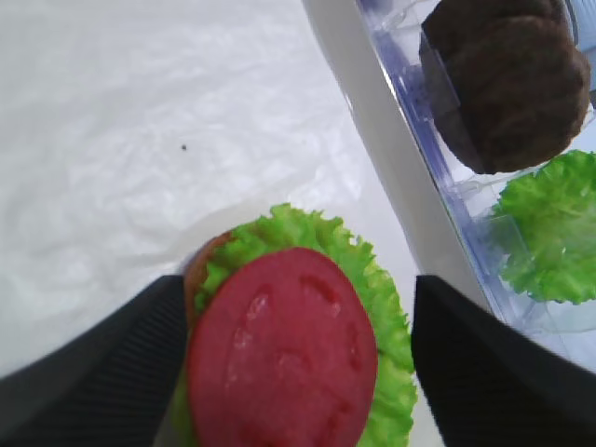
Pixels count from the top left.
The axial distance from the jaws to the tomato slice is 3.0 cm.
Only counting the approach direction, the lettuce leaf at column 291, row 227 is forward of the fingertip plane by 6.6 cm.
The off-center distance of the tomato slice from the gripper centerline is 0.7 cm to the left.
